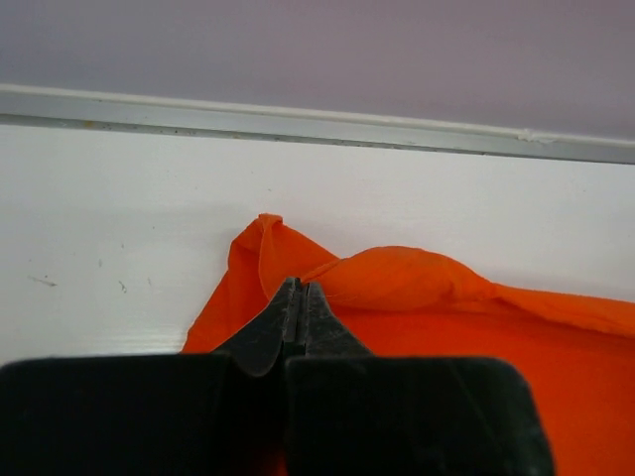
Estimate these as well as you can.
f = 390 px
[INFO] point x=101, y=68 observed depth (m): 0.321
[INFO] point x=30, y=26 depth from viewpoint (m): 0.277
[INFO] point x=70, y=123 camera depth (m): 0.339
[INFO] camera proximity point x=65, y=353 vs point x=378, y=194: point x=65, y=353
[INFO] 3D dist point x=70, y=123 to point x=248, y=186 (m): 0.166
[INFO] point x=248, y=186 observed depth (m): 0.345
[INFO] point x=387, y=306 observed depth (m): 0.271
